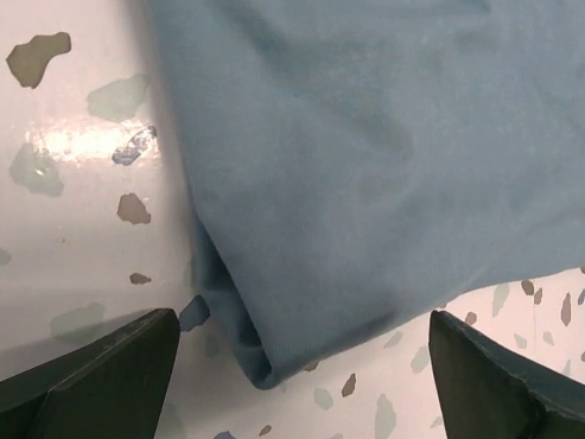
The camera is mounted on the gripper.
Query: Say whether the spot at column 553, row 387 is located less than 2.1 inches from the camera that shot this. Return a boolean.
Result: False
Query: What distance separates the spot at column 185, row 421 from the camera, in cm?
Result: 15.6
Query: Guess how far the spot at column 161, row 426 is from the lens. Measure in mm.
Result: 153
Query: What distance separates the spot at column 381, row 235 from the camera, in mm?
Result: 176
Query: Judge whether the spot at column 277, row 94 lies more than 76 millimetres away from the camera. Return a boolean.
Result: True
